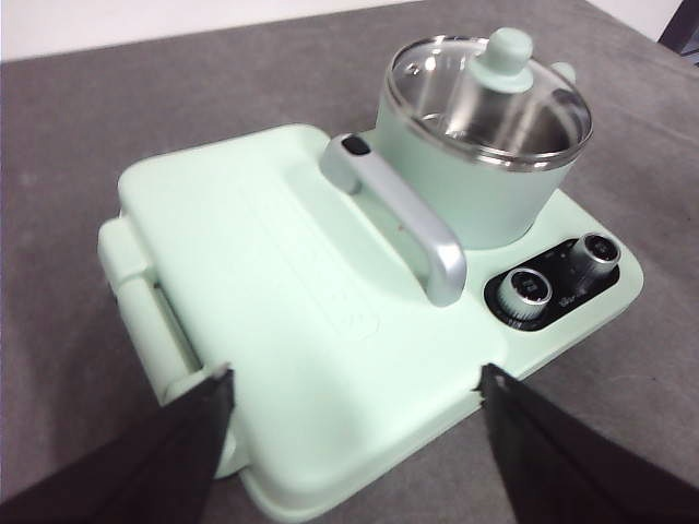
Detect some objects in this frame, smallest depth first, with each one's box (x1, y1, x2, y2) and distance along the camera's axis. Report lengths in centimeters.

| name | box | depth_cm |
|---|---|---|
| mint green electric grill | [98, 124, 642, 522] | 29.0 |
| mint green pot | [372, 28, 592, 249] | 36.5 |

